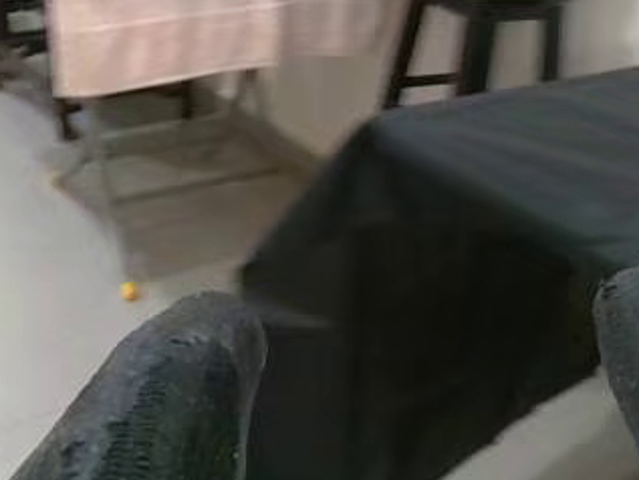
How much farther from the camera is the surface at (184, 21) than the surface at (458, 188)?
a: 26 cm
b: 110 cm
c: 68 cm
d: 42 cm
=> c: 68 cm
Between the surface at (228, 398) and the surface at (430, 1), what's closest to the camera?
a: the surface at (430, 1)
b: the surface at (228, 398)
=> b: the surface at (228, 398)
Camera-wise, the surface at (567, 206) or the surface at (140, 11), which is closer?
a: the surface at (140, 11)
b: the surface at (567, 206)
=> b: the surface at (567, 206)
